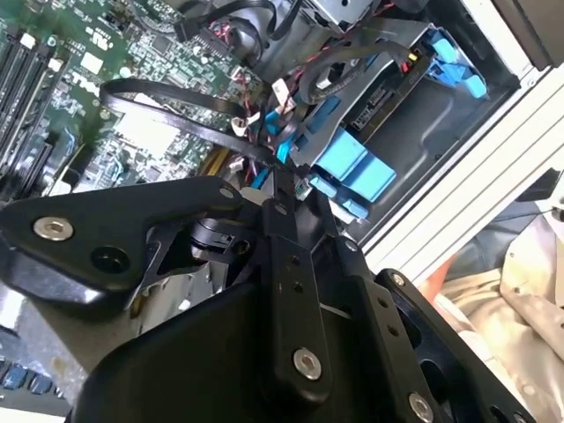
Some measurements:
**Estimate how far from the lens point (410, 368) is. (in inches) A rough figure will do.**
It's about 3 in away.

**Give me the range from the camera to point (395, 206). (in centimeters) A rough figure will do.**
Somewhere near 24 cm.

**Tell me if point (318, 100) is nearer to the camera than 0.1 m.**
No.

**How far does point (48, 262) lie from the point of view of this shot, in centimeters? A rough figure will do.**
I'd estimate 6 cm.

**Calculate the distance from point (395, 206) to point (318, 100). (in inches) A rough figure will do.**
Straight line: 4 in.

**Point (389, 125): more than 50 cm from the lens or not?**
No.

